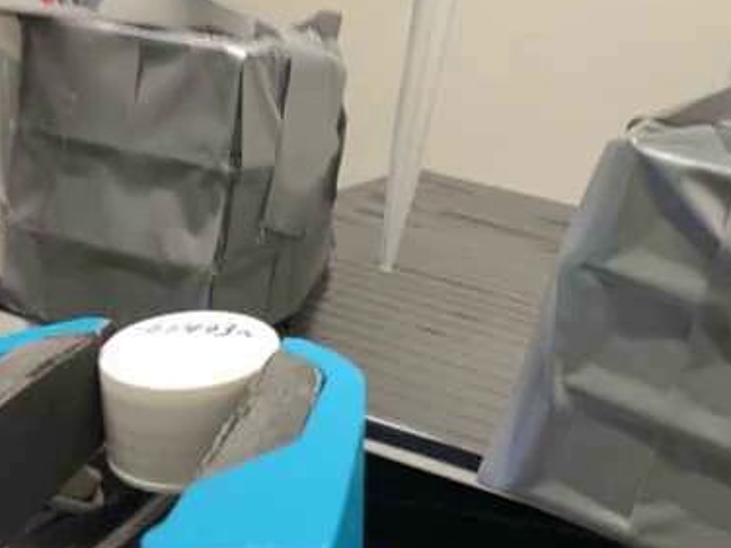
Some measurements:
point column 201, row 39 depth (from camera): 12 in
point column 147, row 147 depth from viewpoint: 12 in
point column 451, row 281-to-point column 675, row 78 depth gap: 10 in
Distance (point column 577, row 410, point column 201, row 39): 7 in
